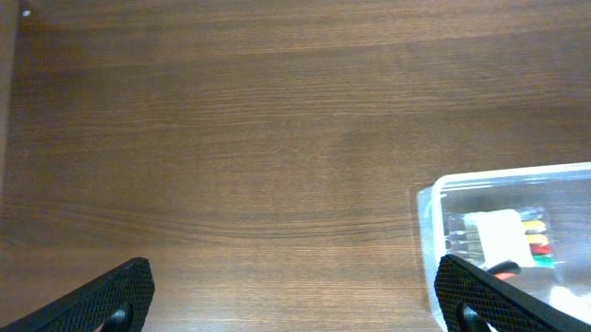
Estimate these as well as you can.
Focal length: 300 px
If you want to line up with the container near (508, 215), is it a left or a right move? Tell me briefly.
For the container near (508, 215), it's right.

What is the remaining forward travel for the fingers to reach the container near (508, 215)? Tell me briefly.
Approximately 21.9 cm.

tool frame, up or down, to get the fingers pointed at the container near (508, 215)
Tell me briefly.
Move down.

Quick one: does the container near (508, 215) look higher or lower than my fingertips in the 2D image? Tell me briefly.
The container near (508, 215) is higher in the 2D image.

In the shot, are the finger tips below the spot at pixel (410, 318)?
No.

